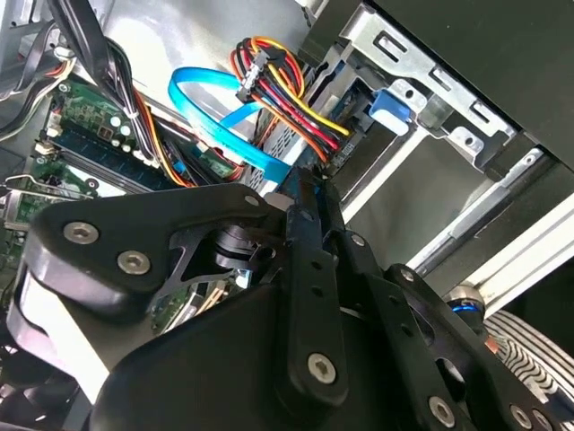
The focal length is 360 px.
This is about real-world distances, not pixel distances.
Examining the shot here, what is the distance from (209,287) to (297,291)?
32.4cm

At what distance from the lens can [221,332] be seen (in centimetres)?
6.9

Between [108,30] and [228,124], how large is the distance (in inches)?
5.04

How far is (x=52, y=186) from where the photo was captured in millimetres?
302

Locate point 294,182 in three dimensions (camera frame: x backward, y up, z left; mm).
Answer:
(-140, 12, -4)

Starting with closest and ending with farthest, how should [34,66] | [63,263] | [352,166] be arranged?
[63,263]
[352,166]
[34,66]

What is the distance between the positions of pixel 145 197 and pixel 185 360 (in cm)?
4.4

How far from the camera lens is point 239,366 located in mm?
65

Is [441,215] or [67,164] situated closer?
[441,215]

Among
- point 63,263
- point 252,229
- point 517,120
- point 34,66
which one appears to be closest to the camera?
point 63,263

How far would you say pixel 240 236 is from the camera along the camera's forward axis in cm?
10.5

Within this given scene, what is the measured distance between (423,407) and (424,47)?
110 mm

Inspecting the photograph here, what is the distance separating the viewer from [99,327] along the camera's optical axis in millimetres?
65

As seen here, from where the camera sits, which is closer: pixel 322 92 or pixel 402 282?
pixel 402 282

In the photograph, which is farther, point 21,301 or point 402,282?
point 402,282

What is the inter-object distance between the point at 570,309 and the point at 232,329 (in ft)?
2.525

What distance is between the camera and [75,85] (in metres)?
0.271

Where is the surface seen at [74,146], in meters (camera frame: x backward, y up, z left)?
(-0.271, 0.051, 0.162)

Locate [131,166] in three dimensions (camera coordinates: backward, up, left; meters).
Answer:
(-0.290, 0.039, 0.126)

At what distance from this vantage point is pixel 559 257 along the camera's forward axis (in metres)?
0.407

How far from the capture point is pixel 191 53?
0.910 feet

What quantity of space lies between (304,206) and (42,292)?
0.259 feet

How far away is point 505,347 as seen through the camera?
0.651 metres
